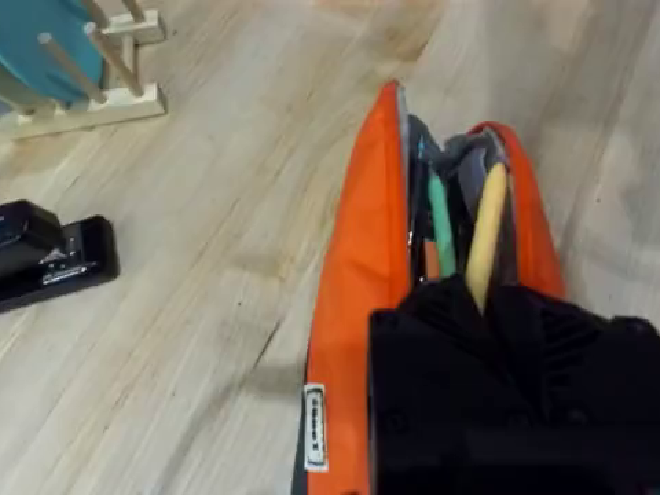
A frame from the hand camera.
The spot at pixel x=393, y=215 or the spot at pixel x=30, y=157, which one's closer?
the spot at pixel x=393, y=215

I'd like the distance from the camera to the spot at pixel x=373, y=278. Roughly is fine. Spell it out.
two hundred five millimetres

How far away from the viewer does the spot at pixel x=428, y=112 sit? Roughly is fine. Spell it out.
three hundred thirty-three millimetres

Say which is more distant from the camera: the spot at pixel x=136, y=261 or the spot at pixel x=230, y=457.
the spot at pixel x=136, y=261

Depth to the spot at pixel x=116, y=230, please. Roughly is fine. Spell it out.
three hundred twenty-seven millimetres

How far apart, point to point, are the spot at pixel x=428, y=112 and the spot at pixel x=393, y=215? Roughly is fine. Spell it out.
one hundred forty-nine millimetres

